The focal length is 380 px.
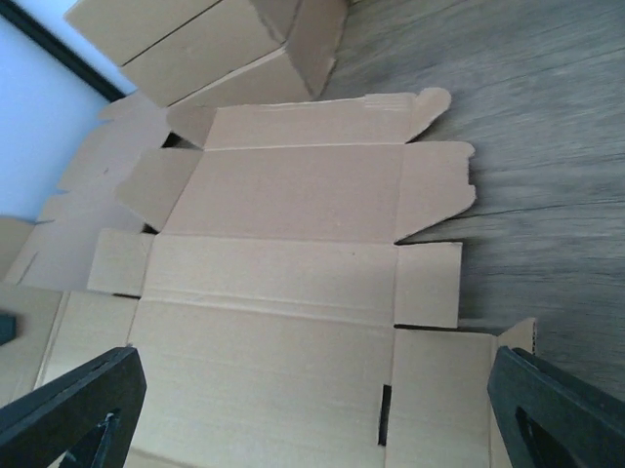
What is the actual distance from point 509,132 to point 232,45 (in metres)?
0.259

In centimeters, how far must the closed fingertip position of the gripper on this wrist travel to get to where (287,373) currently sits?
13.8

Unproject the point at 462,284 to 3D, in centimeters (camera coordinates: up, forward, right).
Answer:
(-2.9, 21.8, 8.7)

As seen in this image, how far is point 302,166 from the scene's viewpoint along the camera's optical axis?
0.312m

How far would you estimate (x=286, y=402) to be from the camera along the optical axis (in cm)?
21.8

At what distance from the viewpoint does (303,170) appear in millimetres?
310

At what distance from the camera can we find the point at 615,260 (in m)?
0.182

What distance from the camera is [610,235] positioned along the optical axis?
188 millimetres

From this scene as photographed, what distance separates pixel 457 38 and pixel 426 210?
0.576 ft

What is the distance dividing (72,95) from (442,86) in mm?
802

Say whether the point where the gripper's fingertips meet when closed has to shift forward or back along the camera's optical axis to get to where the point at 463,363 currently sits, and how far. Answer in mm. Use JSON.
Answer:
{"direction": "forward", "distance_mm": 98}

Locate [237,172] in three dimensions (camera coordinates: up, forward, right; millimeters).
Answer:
(53, 326, -62)

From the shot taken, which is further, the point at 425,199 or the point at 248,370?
the point at 425,199

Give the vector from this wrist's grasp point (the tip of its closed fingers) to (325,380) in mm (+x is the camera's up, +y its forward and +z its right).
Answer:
(-49, 121, 7)

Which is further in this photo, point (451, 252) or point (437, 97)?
point (437, 97)

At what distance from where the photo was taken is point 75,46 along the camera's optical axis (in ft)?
2.518

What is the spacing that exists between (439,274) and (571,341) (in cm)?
6.8

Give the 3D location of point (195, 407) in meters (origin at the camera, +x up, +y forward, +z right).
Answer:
(-0.105, 0.230, -0.070)

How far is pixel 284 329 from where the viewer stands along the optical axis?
0.772 ft

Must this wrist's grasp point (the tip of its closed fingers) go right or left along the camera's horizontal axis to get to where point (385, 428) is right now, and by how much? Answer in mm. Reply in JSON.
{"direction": "right", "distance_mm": 37}

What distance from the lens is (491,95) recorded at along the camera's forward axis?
0.273 meters

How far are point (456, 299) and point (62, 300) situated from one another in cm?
26.5

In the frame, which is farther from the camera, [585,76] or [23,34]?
[23,34]

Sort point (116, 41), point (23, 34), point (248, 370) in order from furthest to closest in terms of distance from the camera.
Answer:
point (23, 34) > point (116, 41) > point (248, 370)

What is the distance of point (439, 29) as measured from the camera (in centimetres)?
34.1

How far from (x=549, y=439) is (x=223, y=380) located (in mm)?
189

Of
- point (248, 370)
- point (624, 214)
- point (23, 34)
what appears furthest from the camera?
point (23, 34)
